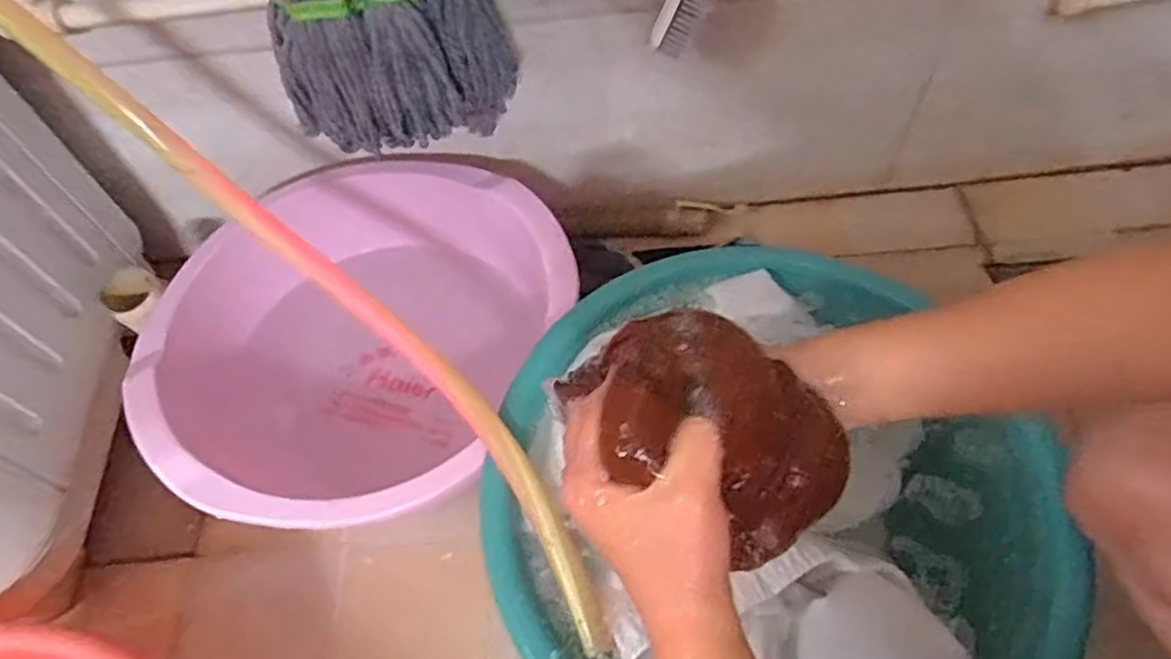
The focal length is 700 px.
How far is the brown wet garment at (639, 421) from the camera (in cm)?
33.3
